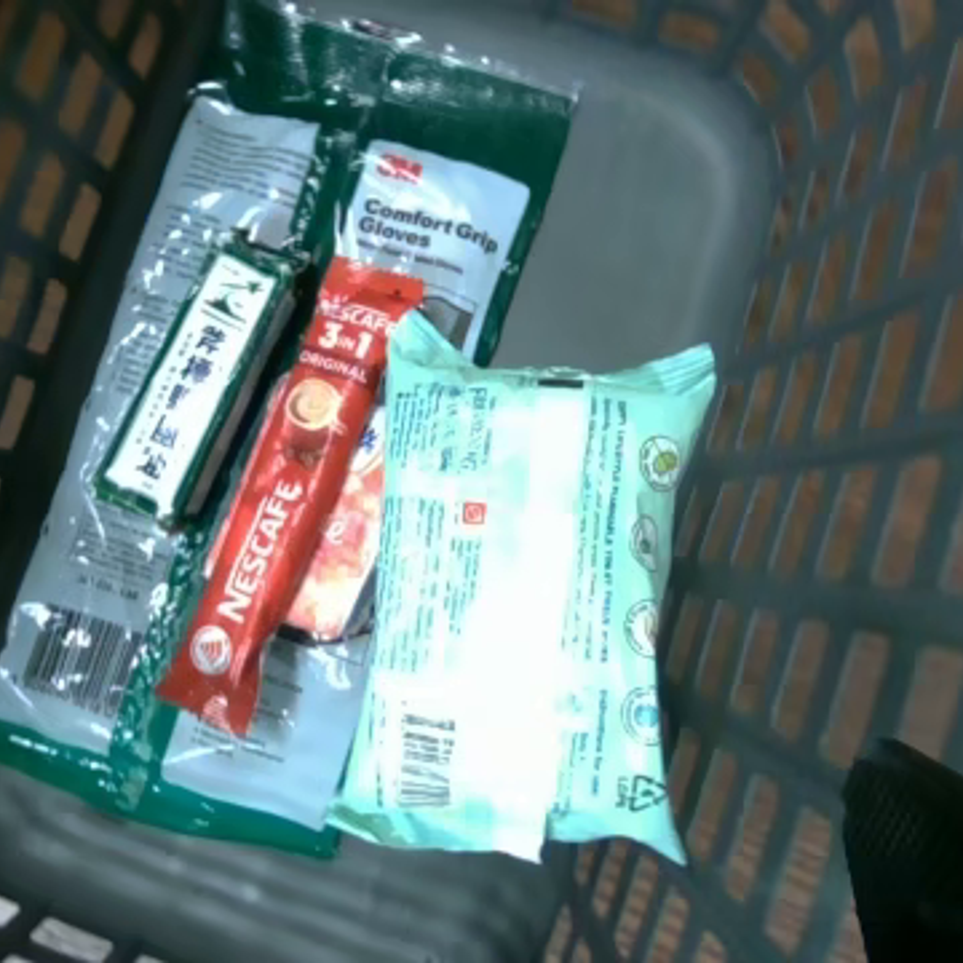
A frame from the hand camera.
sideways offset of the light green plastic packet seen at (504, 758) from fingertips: right 2.3 cm
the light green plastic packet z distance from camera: 19.3 cm
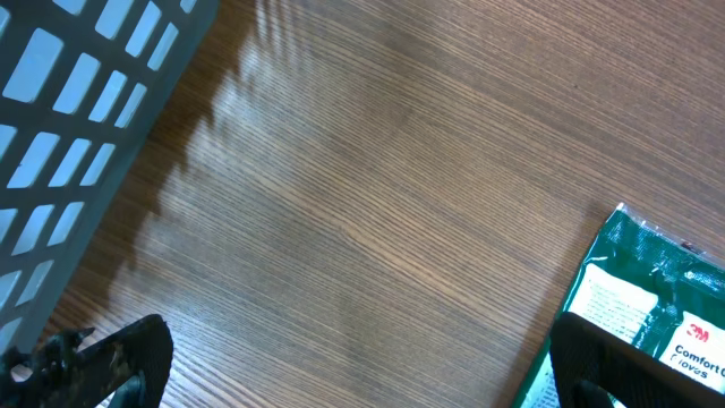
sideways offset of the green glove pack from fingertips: right 19.3 cm
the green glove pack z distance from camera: 24.8 cm
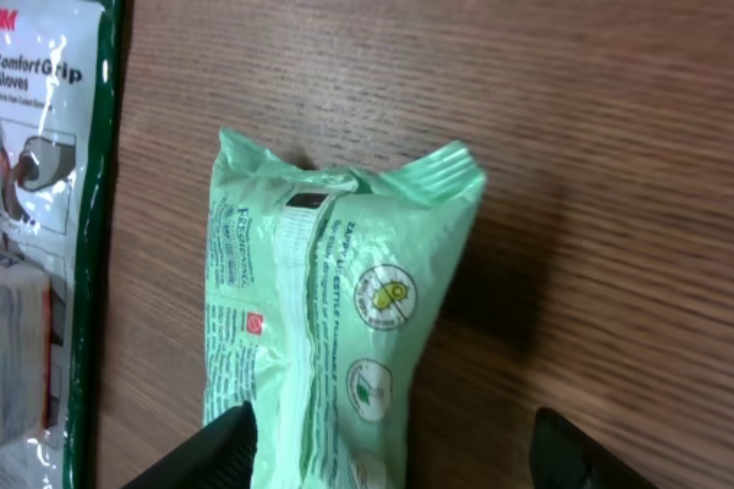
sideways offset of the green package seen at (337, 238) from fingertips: left 1.1 cm
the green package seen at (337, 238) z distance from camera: 9.4 cm
